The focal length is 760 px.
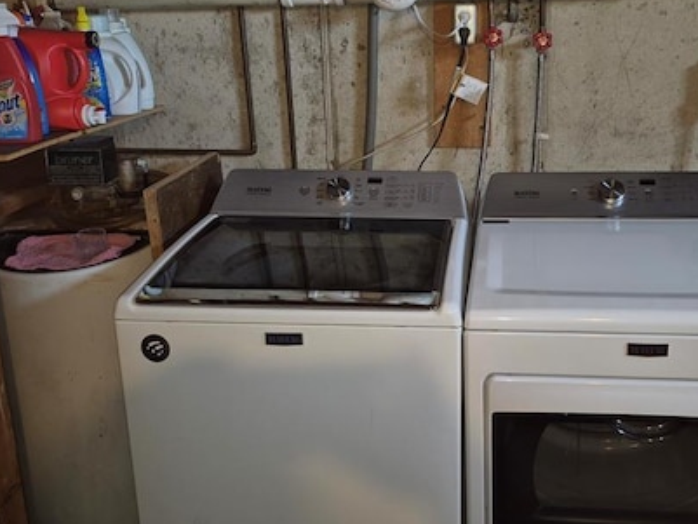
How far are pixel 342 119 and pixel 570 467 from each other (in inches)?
44.3

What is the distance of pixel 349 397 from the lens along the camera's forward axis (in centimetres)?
146

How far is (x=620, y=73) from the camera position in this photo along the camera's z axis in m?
1.96

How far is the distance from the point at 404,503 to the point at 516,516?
22 centimetres

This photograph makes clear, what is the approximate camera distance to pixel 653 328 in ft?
4.29

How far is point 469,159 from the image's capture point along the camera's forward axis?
83.3 inches

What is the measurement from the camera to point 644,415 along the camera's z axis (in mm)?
1360

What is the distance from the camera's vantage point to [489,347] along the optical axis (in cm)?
137

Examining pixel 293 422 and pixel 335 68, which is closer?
pixel 293 422

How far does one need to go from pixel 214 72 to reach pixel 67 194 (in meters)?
0.51

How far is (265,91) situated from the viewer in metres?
2.16

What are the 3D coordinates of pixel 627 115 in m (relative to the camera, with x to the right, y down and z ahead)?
(0.76, -0.40, 1.99)

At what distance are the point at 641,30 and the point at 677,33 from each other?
10 centimetres

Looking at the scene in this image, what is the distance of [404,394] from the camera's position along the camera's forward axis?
1434mm

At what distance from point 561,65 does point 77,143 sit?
1.24 metres

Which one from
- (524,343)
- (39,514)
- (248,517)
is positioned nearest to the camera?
(524,343)

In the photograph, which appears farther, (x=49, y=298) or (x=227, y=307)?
(x=49, y=298)

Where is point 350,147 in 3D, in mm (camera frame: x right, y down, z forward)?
(6, -328, 2166)

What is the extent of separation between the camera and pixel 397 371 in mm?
1421

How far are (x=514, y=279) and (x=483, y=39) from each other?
806mm

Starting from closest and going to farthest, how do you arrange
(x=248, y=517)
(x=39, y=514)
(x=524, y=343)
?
(x=524, y=343) → (x=248, y=517) → (x=39, y=514)

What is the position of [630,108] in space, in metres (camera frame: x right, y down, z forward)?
(0.77, -0.42, 1.99)
